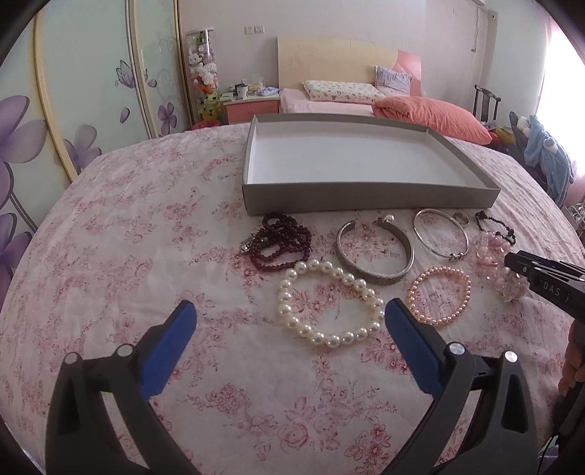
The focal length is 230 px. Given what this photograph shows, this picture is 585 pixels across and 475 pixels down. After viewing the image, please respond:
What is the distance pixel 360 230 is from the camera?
0.647 feet

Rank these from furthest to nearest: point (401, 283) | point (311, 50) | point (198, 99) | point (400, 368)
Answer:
point (198, 99) > point (311, 50) > point (401, 283) > point (400, 368)

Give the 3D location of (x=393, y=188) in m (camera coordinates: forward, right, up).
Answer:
(0.193, 0.094, 0.045)

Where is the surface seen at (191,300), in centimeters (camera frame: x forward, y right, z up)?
(14.8, -7.3, -4.5)

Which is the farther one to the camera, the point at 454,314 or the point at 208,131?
the point at 208,131

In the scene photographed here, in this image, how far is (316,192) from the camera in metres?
0.191

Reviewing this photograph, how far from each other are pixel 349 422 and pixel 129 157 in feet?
1.591

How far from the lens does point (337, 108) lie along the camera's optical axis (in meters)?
1.389

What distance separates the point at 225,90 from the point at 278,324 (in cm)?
226.6

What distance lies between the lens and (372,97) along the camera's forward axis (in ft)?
4.907

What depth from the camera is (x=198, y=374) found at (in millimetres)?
113

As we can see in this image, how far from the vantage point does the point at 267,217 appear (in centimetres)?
20.2

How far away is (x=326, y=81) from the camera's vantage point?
5.455 feet

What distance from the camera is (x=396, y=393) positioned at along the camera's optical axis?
10.4 centimetres

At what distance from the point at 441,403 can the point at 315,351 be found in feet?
0.311

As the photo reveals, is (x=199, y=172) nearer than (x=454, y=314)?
No

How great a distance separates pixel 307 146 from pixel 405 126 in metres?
0.205

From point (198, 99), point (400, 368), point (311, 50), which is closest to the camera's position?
point (400, 368)

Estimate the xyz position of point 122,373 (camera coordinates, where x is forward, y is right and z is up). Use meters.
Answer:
(0.048, -0.055, -0.044)

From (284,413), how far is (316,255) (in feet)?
0.388

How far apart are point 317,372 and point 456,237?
191mm

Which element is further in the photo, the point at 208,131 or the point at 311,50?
the point at 311,50

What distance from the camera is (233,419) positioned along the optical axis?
9.6cm
